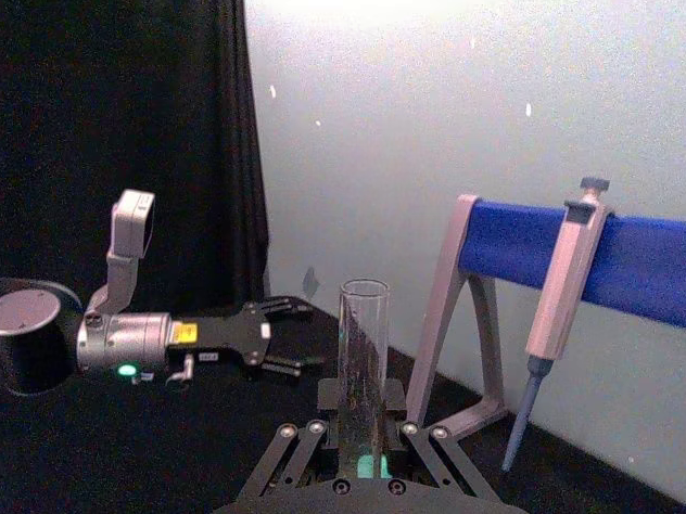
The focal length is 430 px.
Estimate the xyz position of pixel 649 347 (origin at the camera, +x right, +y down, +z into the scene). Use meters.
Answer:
(0.290, 0.086, 0.403)

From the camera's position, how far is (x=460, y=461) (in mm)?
123

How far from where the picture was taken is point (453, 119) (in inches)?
21.89

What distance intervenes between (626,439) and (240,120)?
3.070 ft

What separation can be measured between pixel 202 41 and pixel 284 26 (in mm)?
221

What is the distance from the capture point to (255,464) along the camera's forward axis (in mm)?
437

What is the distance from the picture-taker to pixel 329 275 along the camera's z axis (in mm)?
865

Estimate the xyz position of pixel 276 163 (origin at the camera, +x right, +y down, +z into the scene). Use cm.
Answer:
(-15.3, -21.5, 97.8)

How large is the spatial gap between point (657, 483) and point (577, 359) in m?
0.128

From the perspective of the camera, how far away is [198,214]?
1.015 metres

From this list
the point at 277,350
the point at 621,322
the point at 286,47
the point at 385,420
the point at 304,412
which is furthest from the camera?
the point at 286,47

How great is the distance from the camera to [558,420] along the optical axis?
48.7cm

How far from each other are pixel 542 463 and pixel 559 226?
10.26 inches

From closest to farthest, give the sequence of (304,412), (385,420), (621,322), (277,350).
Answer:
1. (385,420)
2. (621,322)
3. (304,412)
4. (277,350)

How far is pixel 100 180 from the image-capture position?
884 millimetres

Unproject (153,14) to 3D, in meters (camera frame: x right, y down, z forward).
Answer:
(-0.402, -0.515, 0.895)

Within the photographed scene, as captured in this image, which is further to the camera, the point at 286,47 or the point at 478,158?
the point at 286,47

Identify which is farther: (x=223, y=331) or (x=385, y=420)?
(x=223, y=331)

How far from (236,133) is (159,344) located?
28.33 inches

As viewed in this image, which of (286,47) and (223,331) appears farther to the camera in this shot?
(286,47)

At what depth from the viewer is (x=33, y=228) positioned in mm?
830

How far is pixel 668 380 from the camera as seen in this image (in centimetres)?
39.3

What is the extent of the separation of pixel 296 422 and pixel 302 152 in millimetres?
558
